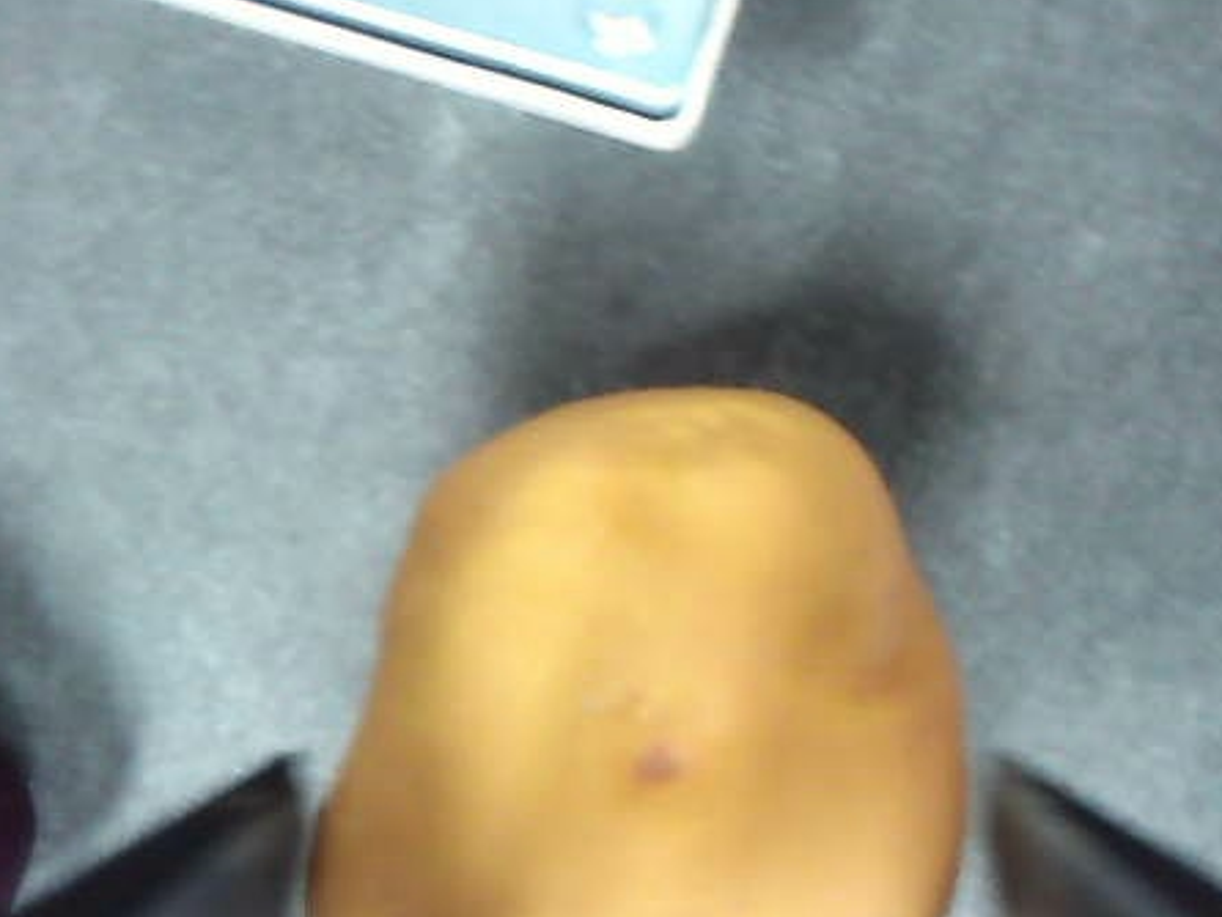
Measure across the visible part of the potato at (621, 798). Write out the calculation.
True size ≈ 6.1 cm
Endpoints: (333, 798), (962, 798)
Size in the image = 962 - 333 = 629 px
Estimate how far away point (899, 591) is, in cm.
11.9
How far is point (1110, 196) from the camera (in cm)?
14.8
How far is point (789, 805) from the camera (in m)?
0.11
